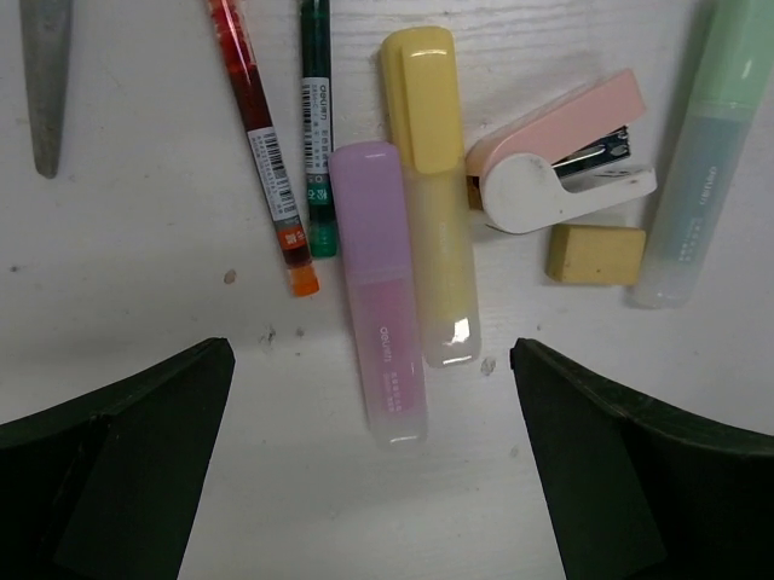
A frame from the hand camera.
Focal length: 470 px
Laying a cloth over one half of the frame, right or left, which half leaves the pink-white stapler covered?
right
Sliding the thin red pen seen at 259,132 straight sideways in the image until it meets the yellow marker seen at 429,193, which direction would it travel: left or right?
right
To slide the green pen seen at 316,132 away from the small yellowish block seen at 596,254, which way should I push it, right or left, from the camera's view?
left
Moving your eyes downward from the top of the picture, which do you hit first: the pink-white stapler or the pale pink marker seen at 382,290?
the pink-white stapler
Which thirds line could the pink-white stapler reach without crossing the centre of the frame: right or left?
right
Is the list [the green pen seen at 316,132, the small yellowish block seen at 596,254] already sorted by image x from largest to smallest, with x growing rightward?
no
